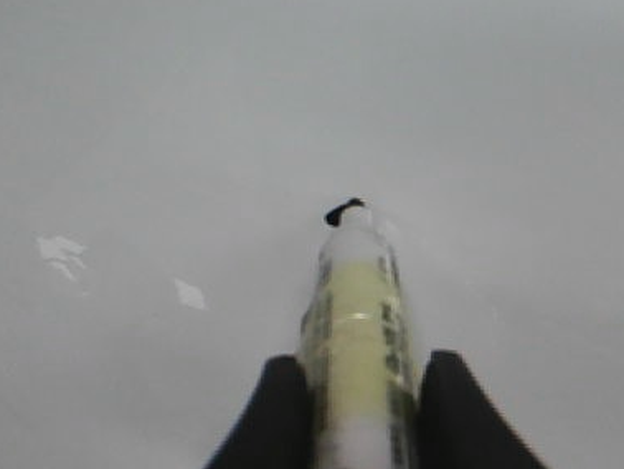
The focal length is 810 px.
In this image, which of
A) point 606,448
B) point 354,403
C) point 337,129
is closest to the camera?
point 354,403

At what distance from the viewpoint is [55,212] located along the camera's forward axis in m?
0.219

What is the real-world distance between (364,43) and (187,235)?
0.212 ft

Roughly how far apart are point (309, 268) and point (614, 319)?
0.228 feet

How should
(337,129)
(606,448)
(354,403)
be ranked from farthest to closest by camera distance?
(337,129) → (606,448) → (354,403)

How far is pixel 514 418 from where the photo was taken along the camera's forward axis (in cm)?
17.3

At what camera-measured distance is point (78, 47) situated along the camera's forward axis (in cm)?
22.0

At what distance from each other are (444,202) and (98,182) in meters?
0.092

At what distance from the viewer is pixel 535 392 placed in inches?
6.77

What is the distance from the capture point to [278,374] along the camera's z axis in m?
0.111

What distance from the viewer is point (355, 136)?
19.1cm

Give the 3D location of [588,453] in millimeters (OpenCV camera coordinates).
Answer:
(58, 45, 167)

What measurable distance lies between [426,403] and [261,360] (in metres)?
0.099

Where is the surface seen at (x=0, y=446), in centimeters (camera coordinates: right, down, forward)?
(-8.0, 5.4, 21.8)

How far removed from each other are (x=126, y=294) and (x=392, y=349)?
0.349ft

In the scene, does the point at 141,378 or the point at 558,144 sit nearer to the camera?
the point at 558,144

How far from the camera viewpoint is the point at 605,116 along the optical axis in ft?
0.558

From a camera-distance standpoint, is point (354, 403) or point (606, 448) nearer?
point (354, 403)

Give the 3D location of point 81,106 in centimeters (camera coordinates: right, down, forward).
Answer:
(-6.1, -3.4, 21.9)

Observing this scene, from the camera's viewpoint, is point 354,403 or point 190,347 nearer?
point 354,403

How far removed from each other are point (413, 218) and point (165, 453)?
0.272ft

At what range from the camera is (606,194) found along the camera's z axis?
0.554ft

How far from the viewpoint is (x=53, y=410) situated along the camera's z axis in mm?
214
